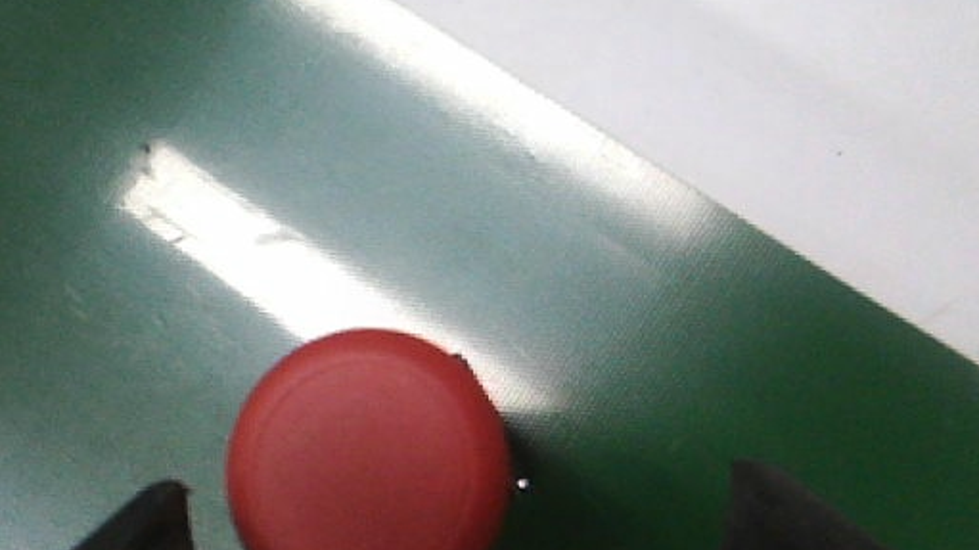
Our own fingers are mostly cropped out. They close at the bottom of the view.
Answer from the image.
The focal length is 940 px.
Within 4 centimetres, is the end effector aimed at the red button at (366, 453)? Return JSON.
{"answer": true}
